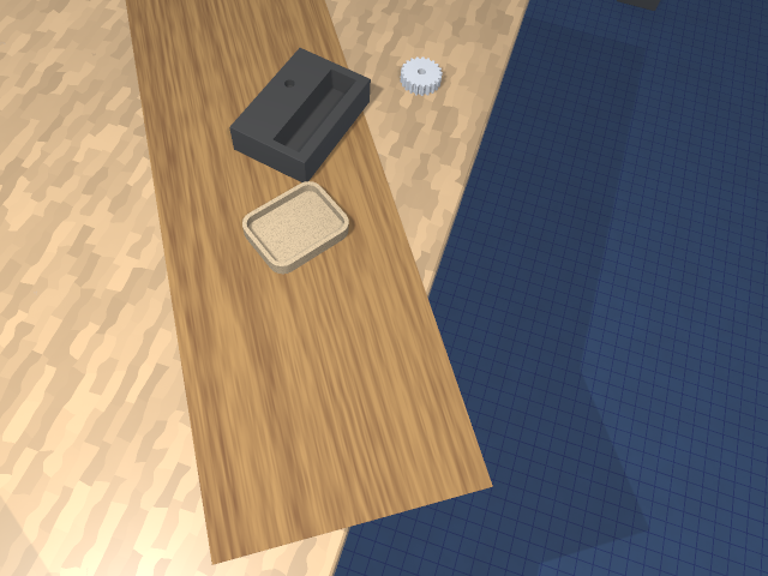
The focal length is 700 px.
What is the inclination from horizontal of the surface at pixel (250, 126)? 0 degrees
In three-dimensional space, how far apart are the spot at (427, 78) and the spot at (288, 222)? 20.8 centimetres
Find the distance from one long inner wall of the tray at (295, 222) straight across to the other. 5.4 centimetres
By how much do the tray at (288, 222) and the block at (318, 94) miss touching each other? 0.6 centimetres
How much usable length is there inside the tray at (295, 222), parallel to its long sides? 7.0 centimetres
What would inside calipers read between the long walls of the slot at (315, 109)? 2.7 centimetres
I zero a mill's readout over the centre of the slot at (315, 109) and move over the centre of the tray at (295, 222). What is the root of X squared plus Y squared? 11.1 centimetres
